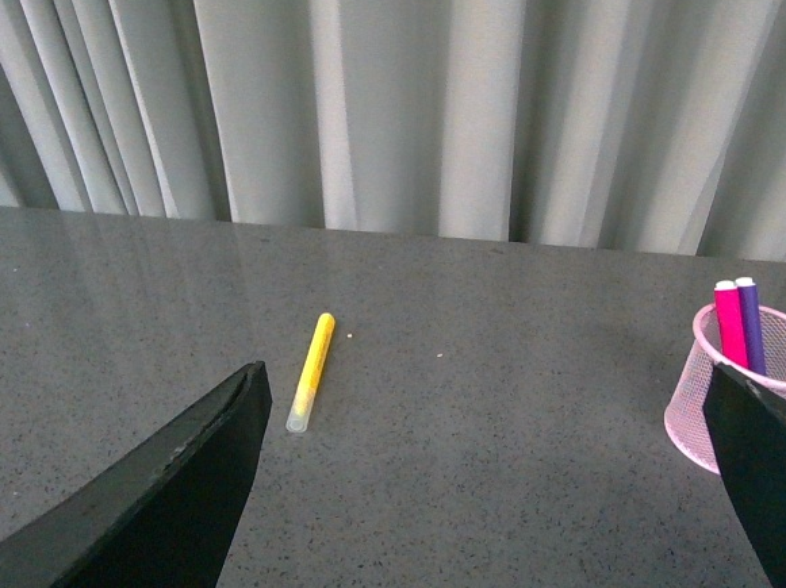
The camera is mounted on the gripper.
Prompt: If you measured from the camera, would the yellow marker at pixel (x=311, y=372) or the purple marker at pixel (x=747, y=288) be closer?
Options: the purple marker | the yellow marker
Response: the purple marker

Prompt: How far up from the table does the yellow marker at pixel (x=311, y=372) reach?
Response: 16mm.

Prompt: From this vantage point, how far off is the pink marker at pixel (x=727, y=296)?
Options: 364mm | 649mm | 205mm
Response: 364mm

